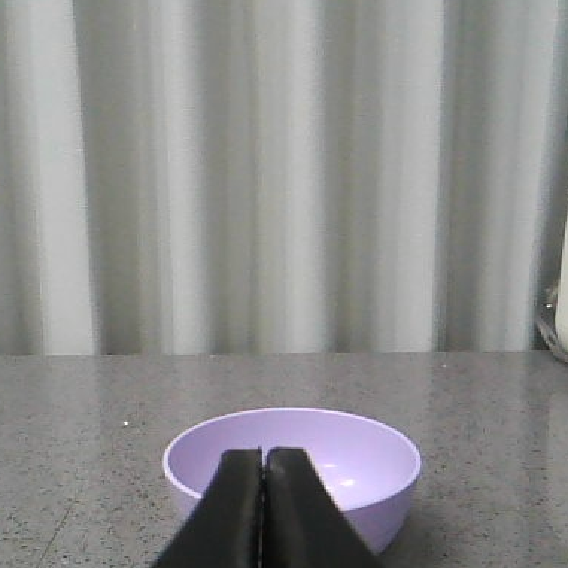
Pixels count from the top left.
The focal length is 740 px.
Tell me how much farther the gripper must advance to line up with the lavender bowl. 263 mm
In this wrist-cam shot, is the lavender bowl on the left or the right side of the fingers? right
